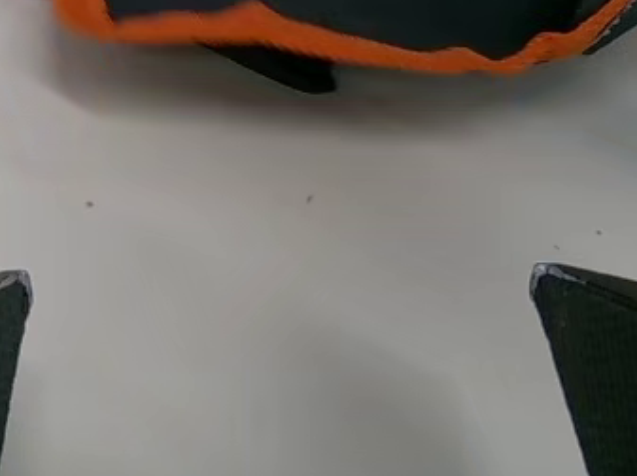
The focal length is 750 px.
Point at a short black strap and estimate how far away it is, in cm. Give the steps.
Position in the image: (267, 67)
Edge pixels: (216, 53), (334, 81)
Size in the image = √((334 - 216)² + (81 - 53)²) = 121 px
Real size ≈ 2.8 cm
Depth = focal length × real size / size in the image = 750 × 2.8 / 121 = 17.4 cm
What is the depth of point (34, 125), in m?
0.161
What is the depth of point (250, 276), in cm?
14.5
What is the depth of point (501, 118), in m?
0.171
